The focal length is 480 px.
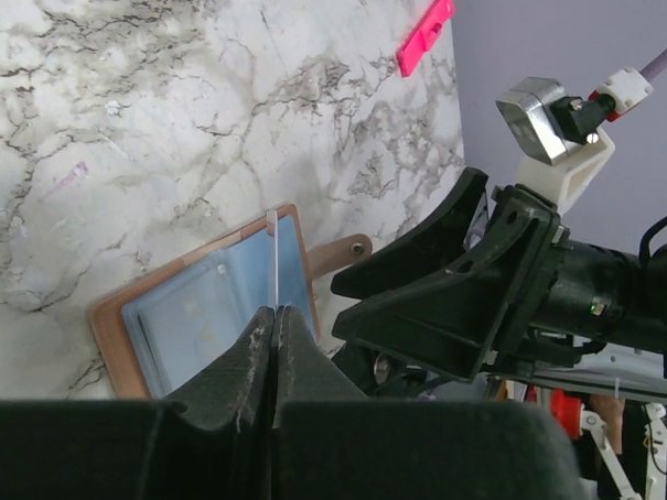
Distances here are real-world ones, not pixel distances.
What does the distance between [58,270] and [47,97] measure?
0.228 ft

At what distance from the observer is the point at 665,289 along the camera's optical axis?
0.253m

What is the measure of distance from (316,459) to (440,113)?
23.46 inches

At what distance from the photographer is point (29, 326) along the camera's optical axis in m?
0.178

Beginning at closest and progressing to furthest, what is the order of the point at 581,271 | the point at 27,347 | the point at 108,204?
the point at 27,347 < the point at 108,204 < the point at 581,271

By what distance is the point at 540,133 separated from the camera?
0.830ft

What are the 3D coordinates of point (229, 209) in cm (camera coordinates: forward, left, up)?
(27.5, 6.1, 2.3)

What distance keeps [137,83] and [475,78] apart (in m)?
0.540

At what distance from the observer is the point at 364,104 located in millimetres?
415

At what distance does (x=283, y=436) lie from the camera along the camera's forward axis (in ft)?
0.106

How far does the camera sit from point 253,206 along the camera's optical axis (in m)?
0.293

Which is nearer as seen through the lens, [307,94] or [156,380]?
[156,380]

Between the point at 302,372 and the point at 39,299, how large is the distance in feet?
0.472

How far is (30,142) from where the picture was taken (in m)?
0.178

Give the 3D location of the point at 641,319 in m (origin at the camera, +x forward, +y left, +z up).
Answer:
(0.280, -0.174, -0.040)

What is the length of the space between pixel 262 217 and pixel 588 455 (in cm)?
136.3

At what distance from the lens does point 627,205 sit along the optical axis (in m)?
0.629

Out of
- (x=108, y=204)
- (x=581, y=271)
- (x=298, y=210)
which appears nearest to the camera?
(x=108, y=204)

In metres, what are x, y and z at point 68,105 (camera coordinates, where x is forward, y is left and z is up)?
(0.191, 0.110, 0.060)

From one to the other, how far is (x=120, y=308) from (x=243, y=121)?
0.440 feet

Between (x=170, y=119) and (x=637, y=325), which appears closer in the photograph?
(x=170, y=119)

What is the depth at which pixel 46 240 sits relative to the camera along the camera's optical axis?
0.602ft

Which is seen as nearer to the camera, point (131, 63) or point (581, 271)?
point (131, 63)
